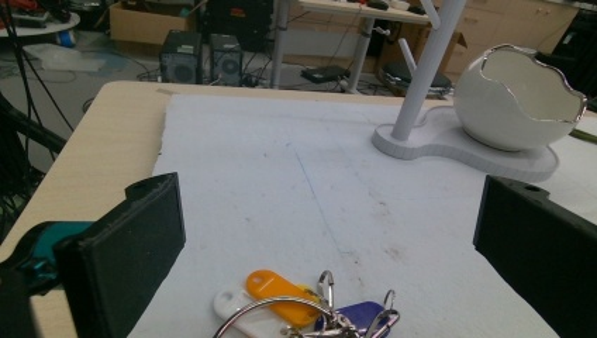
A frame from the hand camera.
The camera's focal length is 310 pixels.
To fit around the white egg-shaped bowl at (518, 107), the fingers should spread 12.5 centimeters.
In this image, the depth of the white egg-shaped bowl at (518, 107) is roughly 32.4 centimeters.
